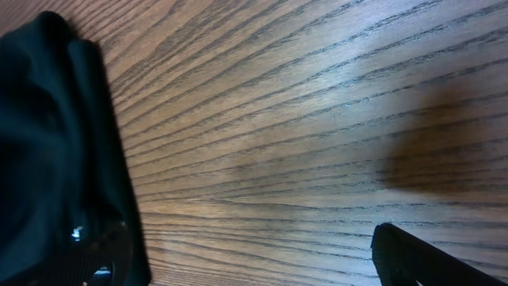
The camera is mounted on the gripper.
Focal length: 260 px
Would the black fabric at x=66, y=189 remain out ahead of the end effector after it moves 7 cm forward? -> Yes
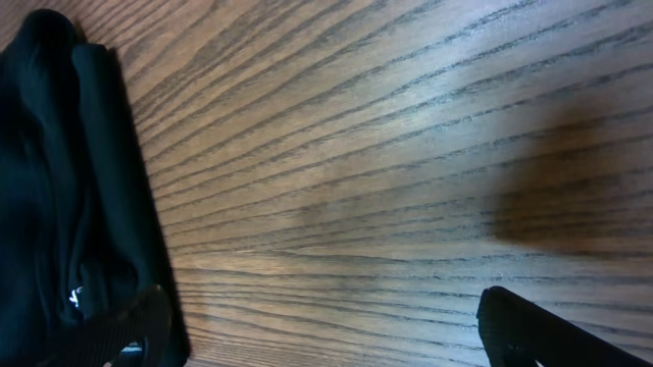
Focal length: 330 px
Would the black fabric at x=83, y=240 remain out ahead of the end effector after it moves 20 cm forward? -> No
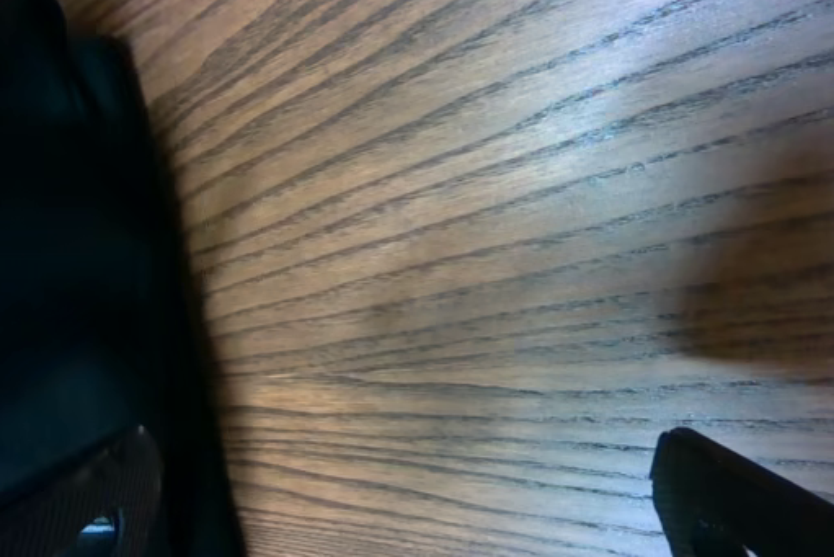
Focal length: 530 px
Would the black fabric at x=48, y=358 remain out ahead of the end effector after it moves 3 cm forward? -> Yes
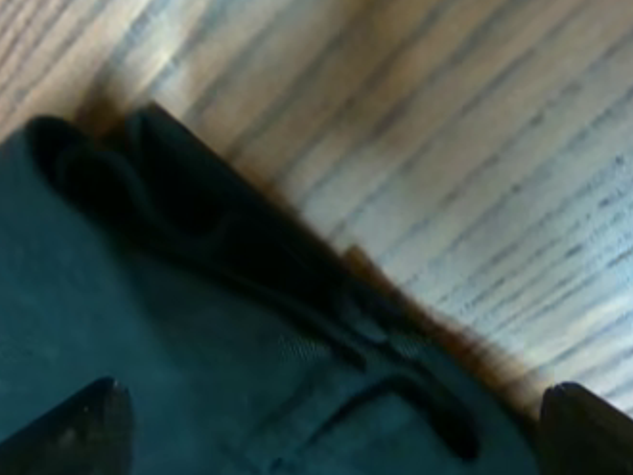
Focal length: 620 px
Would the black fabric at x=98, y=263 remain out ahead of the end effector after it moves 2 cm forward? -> Yes
